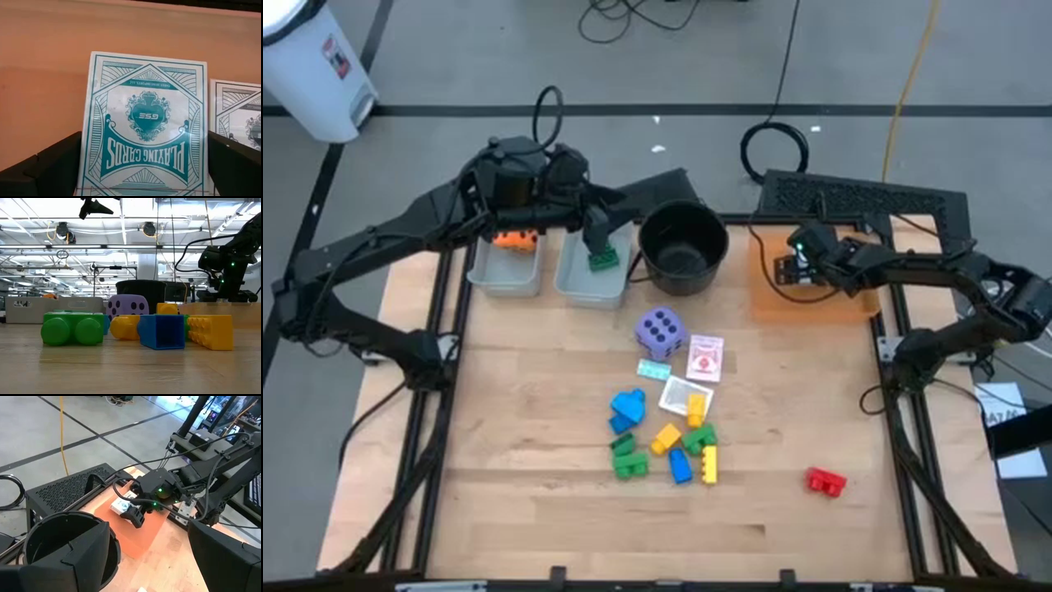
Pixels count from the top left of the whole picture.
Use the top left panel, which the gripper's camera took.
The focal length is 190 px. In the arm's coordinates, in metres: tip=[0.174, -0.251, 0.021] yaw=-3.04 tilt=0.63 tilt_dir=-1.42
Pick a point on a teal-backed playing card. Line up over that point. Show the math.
Teal-backed playing card: at (149, 130)
Where the gripper would land: (141, 138)
Offset right in the image: about 0.002 m
Offset up in the image: about 0.002 m
Image right, in the arm's axes = (cos(yaw), sin(yaw)) = (cos(-3.04), sin(-3.04)) = (-0.995, -0.101)
Image up, in the arm's axes = (-sin(yaw), cos(yaw)) = (0.101, -0.995)
Move = offset right * image right + offset up * image up = 0.002 * (-0.995, -0.101) + 0.002 * (0.101, -0.995) = (-0.002, -0.002) m
Target = tip + move = (0.174, -0.251) + (-0.002, -0.002) = (0.172, -0.253) m
Distance to move = sqrt((-0.002)^2 + (-0.002)^2) = 0.003 m
Lined up already (within 0.02 m)? 0.003 < 0.02, so yes
